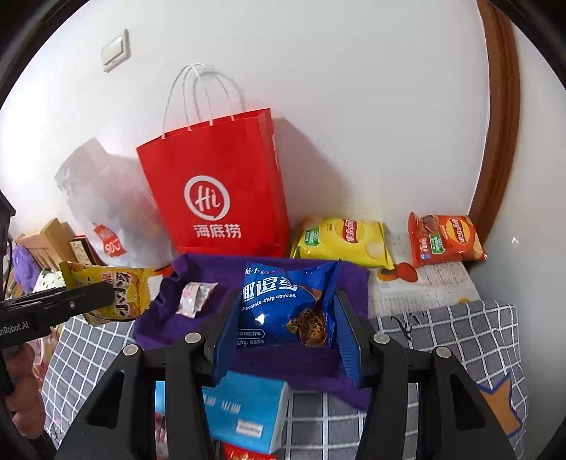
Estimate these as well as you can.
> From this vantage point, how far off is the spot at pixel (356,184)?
Approximately 0.408 metres
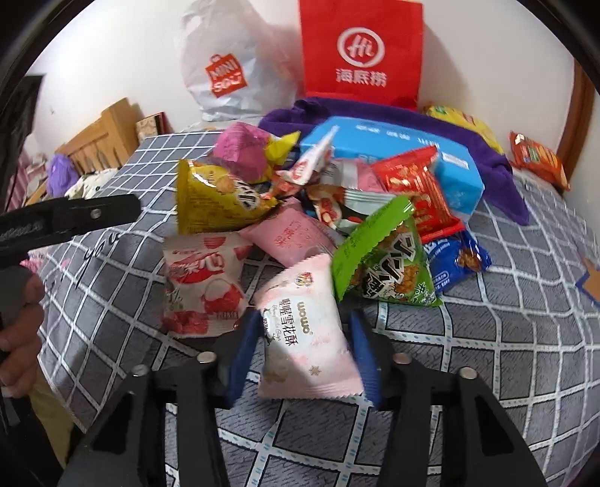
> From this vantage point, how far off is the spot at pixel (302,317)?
Approximately 0.108 metres
